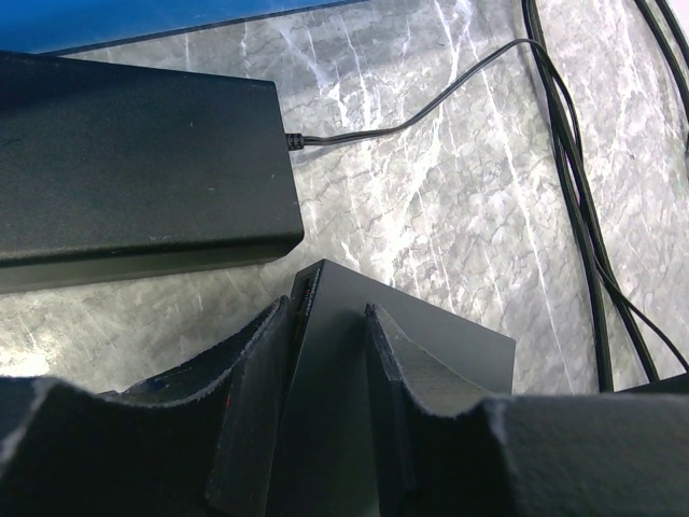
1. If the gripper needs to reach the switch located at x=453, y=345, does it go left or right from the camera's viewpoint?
Right
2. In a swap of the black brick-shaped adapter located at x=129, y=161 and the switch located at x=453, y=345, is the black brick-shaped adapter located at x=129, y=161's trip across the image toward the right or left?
Right
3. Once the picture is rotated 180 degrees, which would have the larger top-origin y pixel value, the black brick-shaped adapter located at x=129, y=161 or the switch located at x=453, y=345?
The black brick-shaped adapter
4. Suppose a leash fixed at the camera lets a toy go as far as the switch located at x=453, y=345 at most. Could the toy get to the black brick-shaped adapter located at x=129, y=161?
Yes
